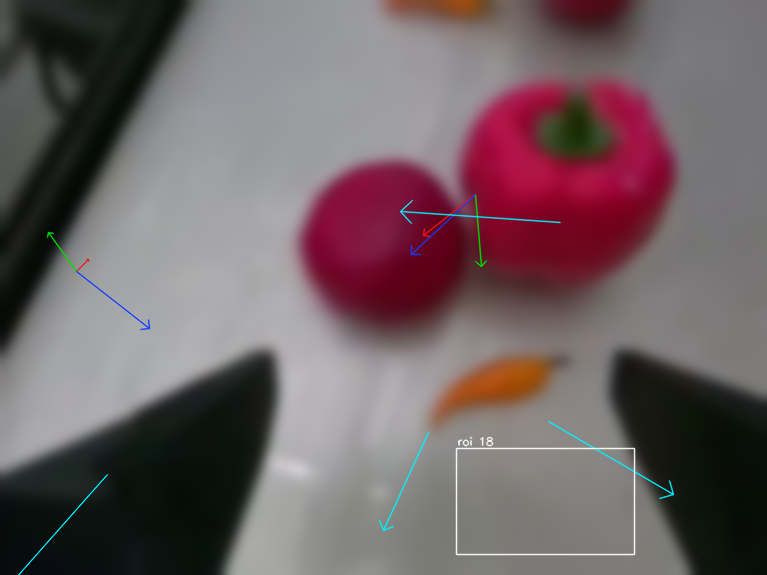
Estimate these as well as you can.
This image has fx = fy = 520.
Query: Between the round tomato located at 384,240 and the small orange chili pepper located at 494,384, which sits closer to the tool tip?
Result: round tomato
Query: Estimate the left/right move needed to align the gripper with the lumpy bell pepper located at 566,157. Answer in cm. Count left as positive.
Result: -4.4
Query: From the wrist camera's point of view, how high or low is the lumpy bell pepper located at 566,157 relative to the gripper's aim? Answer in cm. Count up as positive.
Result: +3.9
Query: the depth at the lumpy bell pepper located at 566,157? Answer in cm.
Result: 16.8
